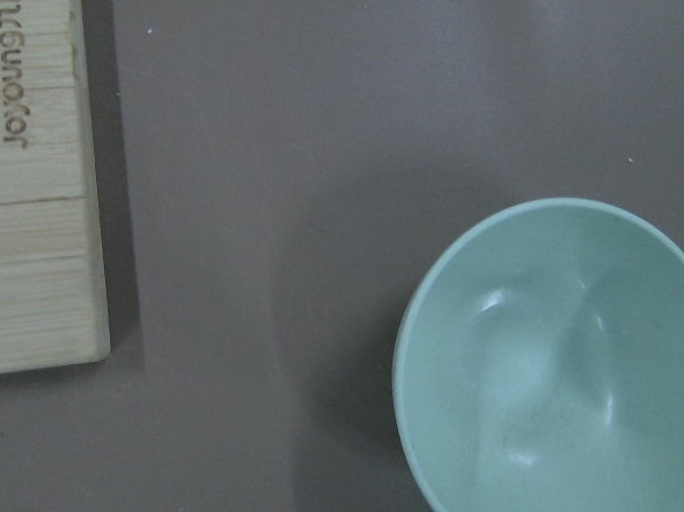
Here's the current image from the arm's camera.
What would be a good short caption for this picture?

Green bowl and wooden board

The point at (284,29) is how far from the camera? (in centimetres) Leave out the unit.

24.7

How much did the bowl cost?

I can't tell what it cost from a photo.

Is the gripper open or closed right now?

Can't tell; no gripper is visible

